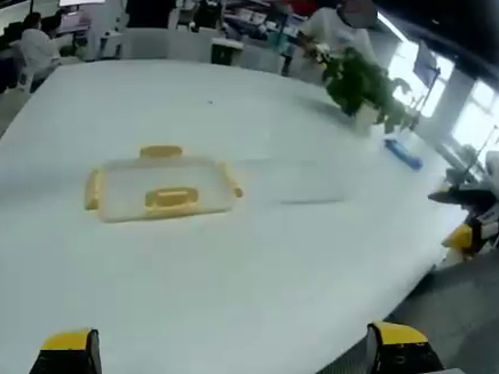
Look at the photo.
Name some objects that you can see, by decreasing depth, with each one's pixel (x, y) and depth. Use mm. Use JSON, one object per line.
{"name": "white chair", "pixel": [252, 56], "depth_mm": 2366}
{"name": "white chair", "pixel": [302, 68], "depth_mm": 1344}
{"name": "white chair", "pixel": [182, 45], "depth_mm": 897}
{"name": "white chair", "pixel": [136, 44], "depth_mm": 807}
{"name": "blue object", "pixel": [394, 145], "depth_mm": 752}
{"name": "green potted plant", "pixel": [362, 88], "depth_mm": 655}
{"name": "clear container yellow clips", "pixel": [164, 182], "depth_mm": 317}

